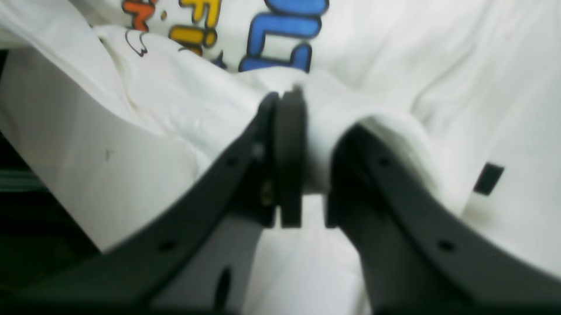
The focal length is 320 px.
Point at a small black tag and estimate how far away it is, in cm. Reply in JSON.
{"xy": [492, 172], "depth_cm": 17.0}
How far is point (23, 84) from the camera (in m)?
0.547
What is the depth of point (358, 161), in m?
0.086
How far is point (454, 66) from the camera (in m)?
0.186
